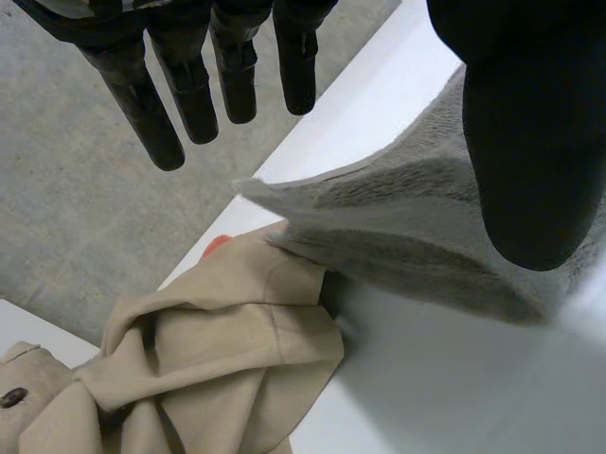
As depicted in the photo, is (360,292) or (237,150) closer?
(360,292)

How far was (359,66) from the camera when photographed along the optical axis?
22.65 inches

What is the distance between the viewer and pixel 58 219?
0.543m

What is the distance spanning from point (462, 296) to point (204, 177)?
0.505 metres

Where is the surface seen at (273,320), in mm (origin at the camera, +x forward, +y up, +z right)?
(203, -49, -17)

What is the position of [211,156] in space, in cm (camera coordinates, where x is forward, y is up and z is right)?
(60.1, 11.9, -14.9)

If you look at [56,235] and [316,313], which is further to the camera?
[56,235]

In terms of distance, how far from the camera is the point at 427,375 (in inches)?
6.26

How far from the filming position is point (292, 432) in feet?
0.621

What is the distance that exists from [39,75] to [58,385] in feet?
1.405

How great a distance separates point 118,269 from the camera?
589mm

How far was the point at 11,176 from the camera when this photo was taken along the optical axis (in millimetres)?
512

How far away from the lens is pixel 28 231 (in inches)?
21.00

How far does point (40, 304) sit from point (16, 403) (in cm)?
35.7

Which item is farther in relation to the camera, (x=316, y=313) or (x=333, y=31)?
(x=333, y=31)

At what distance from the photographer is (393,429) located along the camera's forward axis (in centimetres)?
15.3

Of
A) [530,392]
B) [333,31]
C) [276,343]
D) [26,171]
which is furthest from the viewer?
[333,31]

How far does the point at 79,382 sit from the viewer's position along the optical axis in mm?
213

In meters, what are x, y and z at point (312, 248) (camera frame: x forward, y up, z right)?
(0.244, -0.012, 0.006)

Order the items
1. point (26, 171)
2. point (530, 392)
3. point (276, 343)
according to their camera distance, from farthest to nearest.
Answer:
point (26, 171) > point (276, 343) > point (530, 392)

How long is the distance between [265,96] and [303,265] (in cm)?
45.2

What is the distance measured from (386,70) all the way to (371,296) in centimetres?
34.4

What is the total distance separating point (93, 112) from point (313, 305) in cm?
48.5
